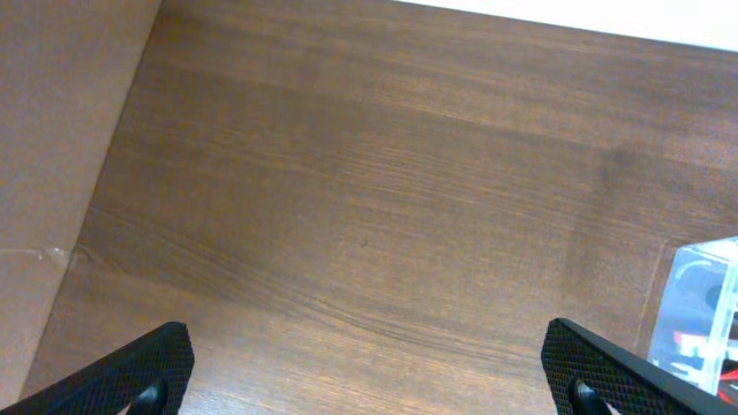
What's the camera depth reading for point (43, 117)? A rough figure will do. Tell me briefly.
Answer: The scene depth at point (43, 117) is 397 mm.
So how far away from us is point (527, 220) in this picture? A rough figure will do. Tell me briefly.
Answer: The photo places point (527, 220) at a depth of 428 mm.
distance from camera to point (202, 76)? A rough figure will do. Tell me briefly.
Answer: The scene depth at point (202, 76) is 497 mm.
